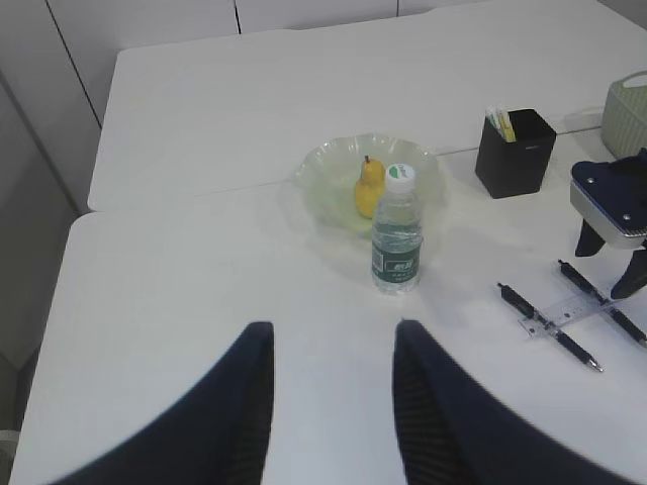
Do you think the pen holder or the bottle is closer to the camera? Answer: the bottle
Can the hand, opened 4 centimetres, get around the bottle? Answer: nope
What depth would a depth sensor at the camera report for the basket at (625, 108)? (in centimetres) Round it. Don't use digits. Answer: seventy-five centimetres
